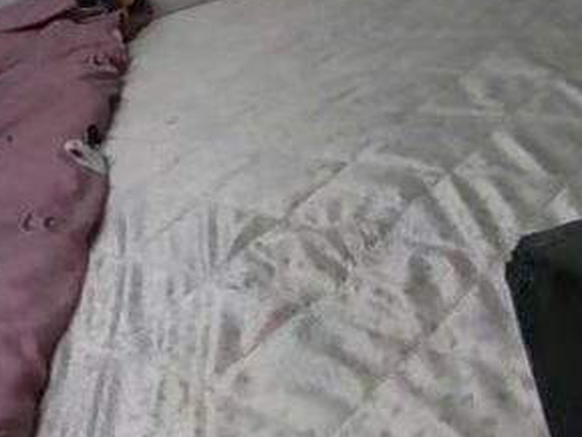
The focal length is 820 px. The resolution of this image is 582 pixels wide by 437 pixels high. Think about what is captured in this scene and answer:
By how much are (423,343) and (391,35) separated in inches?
21.64

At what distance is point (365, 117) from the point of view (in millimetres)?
794

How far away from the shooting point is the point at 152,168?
0.820 meters

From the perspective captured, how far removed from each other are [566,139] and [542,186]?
69 mm

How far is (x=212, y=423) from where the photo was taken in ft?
1.577

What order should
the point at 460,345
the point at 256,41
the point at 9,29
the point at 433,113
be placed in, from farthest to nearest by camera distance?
the point at 9,29 → the point at 256,41 → the point at 433,113 → the point at 460,345

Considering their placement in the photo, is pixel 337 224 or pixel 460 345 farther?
pixel 337 224

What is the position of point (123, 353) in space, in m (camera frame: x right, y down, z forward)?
(-0.117, 0.095, 0.562)

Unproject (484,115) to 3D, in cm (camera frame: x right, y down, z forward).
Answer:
(16.5, -8.9, 73.6)

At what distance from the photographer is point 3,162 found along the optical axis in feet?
2.818

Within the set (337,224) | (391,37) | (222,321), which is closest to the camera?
(222,321)

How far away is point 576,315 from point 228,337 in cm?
46.8

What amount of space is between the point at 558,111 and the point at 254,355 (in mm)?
353

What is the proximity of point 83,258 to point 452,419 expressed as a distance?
364 mm

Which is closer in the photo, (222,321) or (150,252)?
(222,321)

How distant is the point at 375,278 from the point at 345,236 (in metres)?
0.065

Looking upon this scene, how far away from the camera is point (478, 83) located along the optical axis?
0.796 meters

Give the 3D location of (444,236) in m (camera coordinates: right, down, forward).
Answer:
(0.105, 0.013, 0.593)

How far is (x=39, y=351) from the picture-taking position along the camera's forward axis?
1.844 ft

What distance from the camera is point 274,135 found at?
81.1 cm

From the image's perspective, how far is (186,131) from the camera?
88.1 centimetres

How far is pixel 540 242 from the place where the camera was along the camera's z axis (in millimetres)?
102
